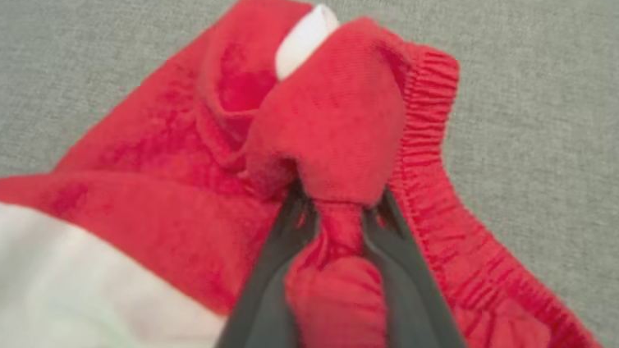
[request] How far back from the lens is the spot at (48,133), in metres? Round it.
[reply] approximately 0.16 metres
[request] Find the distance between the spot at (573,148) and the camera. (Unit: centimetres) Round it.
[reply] approximately 14 centimetres
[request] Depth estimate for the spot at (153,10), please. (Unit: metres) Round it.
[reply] approximately 0.18 metres
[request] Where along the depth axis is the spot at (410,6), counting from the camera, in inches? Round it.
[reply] approximately 7 inches
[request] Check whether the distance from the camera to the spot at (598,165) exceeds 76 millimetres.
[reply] yep
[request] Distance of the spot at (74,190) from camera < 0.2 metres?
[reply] yep
